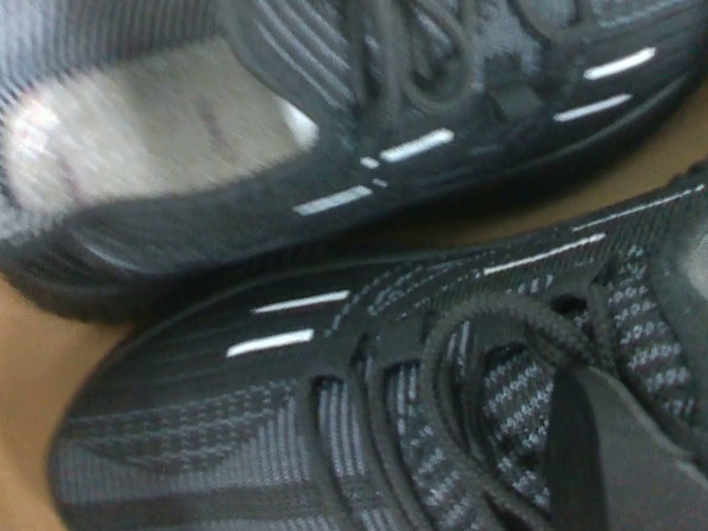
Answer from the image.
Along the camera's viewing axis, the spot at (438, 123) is 17.2 cm out.
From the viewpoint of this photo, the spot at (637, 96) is 21.0 cm away.
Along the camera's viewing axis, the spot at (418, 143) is 17.4 cm out.
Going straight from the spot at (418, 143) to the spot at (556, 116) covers 4.7 cm.
